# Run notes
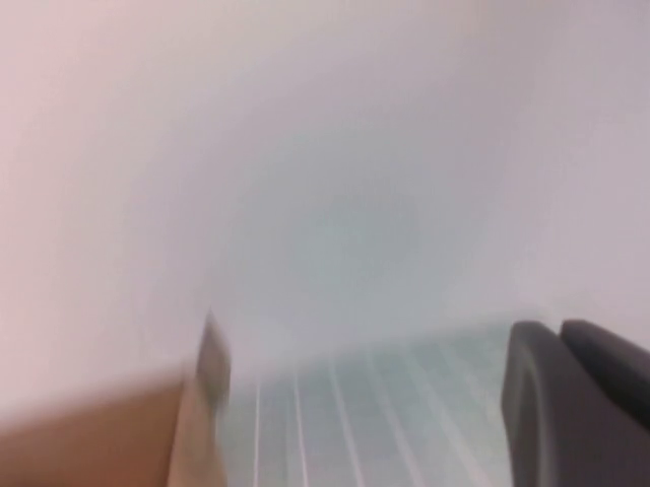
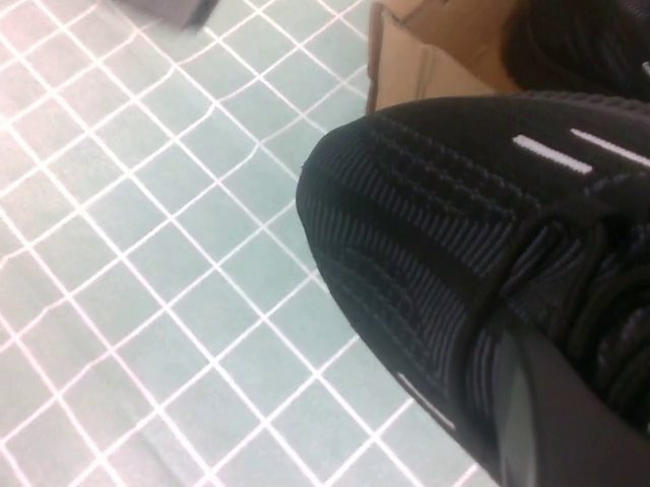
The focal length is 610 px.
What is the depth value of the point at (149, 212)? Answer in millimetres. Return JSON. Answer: {"answer_mm": 439}
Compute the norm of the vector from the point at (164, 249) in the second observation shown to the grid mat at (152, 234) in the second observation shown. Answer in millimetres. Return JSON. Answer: {"answer_mm": 15}
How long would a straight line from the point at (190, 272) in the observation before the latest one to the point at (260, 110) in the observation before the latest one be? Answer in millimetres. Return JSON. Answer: {"answer_mm": 148}
